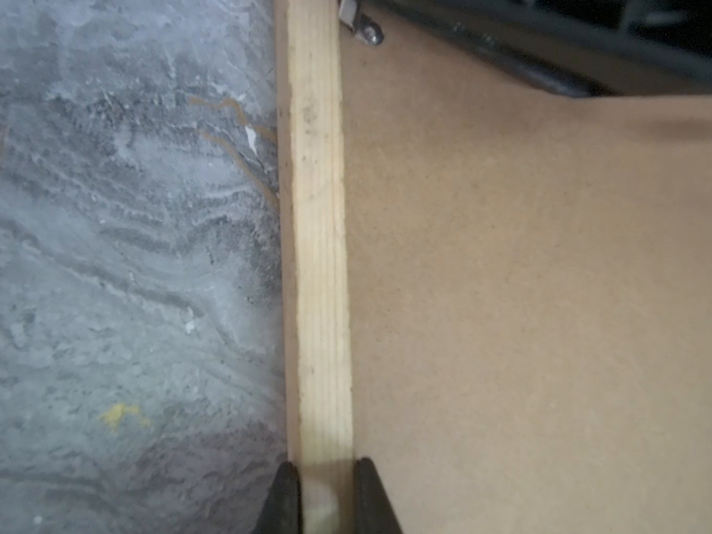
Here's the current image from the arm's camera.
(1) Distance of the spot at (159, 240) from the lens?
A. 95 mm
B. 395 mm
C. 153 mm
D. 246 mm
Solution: A
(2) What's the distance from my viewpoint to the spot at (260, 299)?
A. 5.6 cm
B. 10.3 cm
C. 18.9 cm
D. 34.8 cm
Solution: B
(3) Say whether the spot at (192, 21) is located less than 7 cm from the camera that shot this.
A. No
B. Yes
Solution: A
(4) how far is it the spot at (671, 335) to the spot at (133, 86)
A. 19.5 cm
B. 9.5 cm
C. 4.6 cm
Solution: A
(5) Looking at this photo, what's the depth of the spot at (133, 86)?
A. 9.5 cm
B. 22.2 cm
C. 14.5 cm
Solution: A
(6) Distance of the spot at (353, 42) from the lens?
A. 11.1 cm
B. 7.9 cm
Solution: A
